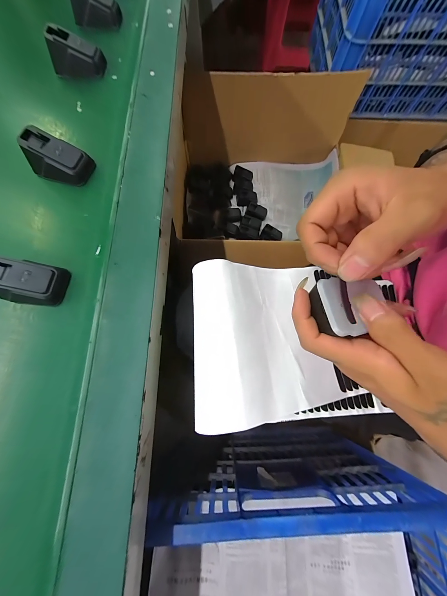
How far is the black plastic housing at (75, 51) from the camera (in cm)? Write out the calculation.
Endpoints: (44, 36), (106, 68)
Actual span ≈ 9.9 cm
Apparent span = √((106 - 44)² + (68 - 36)²) = 70 px
Focal length ≈ 230 px
Distance = focal length · actual span / apparent span = 230 · 9.9 / 70 = 32.5 cm
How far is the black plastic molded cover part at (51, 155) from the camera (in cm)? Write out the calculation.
Endpoints: (17, 139), (91, 176)
Actual span ≈ 9.8 cm
Apparent span = √((91 - 17)² + (176 - 139)²) = 83 px
Distance = focal length · actual span / apparent span = 230 · 9.8 / 83 = 27.2 cm
